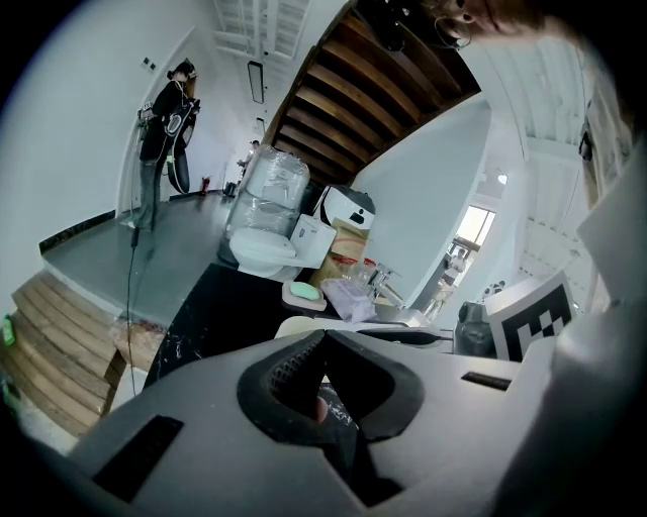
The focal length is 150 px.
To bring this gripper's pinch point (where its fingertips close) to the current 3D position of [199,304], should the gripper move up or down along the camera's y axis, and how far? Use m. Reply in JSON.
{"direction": "down", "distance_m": 0.036}

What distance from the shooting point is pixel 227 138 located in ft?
8.177

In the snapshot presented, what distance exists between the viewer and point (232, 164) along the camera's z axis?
3.470 m

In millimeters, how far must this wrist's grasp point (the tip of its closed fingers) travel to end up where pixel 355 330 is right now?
345

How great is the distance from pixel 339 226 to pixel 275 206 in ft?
1.844

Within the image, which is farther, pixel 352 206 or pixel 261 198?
pixel 352 206

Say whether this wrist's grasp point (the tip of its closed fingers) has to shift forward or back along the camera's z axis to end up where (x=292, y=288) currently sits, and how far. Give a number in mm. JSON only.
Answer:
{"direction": "forward", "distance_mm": 299}

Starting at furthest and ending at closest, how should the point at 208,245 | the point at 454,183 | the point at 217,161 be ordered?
1. the point at 217,161
2. the point at 208,245
3. the point at 454,183

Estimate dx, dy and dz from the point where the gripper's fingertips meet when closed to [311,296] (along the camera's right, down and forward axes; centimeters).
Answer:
(-4.1, 5.7, 31.1)

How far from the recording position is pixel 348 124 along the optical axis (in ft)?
4.507

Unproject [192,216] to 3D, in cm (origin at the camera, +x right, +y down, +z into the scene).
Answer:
(-188.6, -59.1, 176.1)

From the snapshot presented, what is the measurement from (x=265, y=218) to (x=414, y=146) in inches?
68.81

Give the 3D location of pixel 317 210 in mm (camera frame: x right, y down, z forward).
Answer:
(-59, -479, 1510)

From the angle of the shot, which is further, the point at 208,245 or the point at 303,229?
the point at 208,245

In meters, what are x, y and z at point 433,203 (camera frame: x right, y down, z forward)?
(0.912, -0.452, 1.075)

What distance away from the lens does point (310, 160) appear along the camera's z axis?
2.024 metres

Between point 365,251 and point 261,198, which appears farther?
point 365,251

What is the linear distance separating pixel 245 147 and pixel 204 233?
12.037 ft

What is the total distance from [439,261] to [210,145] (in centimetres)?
384.9

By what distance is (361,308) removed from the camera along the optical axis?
399 mm

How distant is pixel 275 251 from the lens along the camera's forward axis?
969mm

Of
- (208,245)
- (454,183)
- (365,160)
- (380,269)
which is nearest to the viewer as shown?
(380,269)

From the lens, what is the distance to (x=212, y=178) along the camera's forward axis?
2.899 metres

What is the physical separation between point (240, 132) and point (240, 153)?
88.4cm

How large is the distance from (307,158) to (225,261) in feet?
5.898

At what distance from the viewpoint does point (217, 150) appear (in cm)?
243.6

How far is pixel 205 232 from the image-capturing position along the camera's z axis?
1599 millimetres
